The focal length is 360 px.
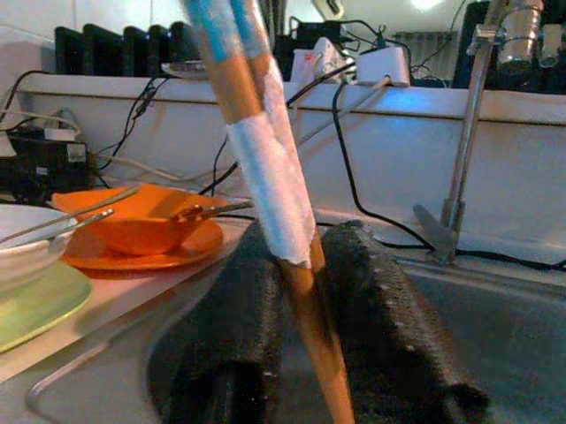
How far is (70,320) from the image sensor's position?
0.915 feet

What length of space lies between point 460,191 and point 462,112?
0.108 m

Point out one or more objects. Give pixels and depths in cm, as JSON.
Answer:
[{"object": "chopsticks", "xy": [265, 176], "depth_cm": 6.8}]

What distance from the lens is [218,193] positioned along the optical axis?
0.631 metres

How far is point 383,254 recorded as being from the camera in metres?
0.076

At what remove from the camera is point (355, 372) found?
0.064 meters

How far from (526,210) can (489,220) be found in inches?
1.87

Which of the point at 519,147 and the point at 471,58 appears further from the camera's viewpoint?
the point at 471,58

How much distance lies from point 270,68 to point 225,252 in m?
0.413

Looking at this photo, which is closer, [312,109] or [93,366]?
[93,366]

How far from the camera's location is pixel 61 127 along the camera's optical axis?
768 mm

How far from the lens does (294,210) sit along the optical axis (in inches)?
2.83

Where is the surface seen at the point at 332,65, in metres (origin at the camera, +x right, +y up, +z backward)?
(0.085, 0.226, -0.562)

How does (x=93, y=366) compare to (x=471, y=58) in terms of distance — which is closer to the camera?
(x=93, y=366)

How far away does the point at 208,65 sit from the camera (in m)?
0.062

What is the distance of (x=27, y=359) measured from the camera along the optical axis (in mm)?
229

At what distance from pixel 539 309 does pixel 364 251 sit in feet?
1.495

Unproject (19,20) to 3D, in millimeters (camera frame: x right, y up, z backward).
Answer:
(-578, 413, -779)
